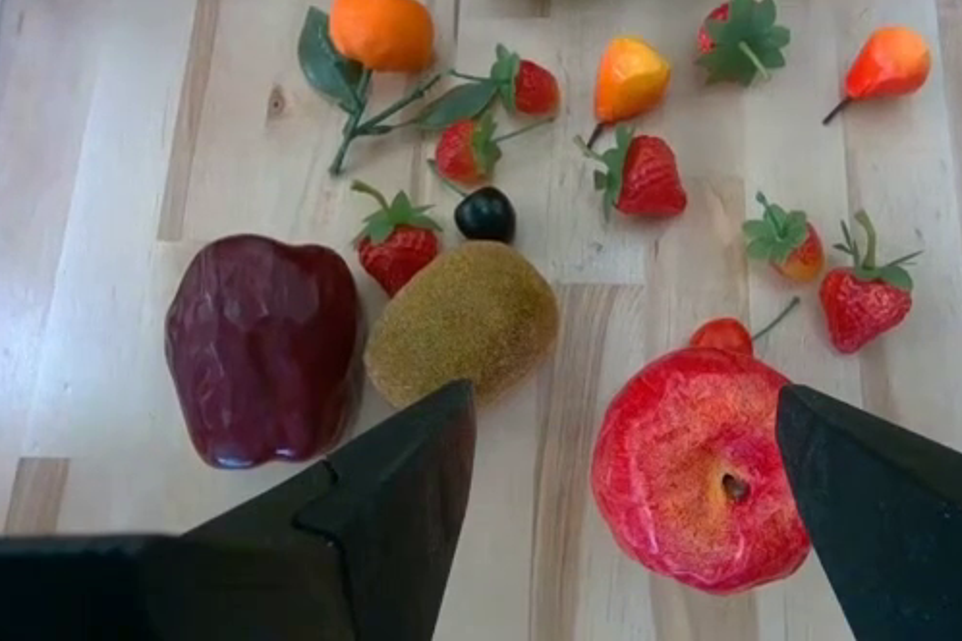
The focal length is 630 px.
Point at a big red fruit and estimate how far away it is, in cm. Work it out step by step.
Location: (702, 458)
Opposite edges: (678, 350), (711, 591)
Apparent size = sqrt((711 - 678)**2 + (591 - 350)**2) = 243 px
Physical size ~ 7.2 cm
Depth = focal length * physical size / apparent size = 630 * 7.2 / 243 = 18.7 cm
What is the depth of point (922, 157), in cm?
26.8
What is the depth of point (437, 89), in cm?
28.5
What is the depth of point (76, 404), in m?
0.264
